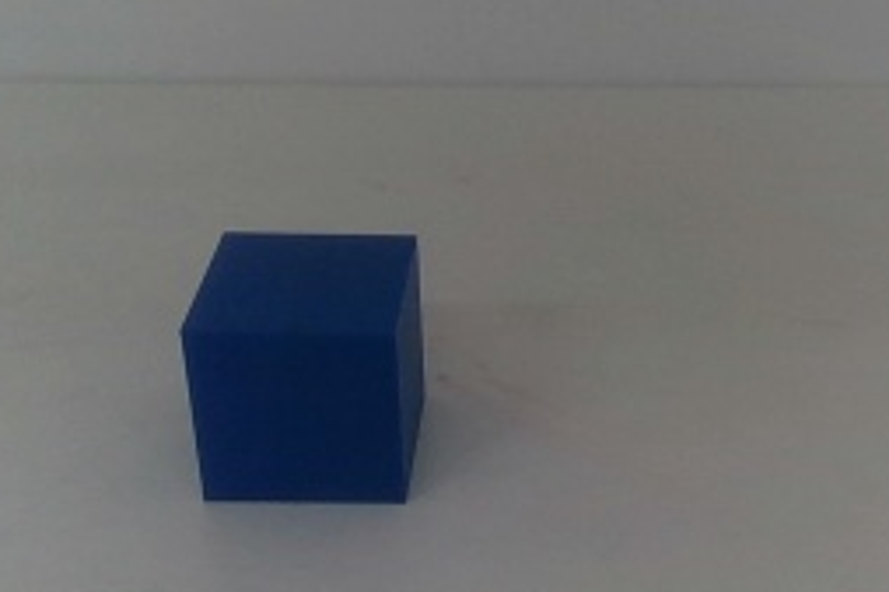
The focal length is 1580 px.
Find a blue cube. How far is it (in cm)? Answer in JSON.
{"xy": [302, 369], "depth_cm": 38.5}
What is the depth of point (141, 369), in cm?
46.1
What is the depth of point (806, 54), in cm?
66.3
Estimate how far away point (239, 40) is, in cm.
65.1
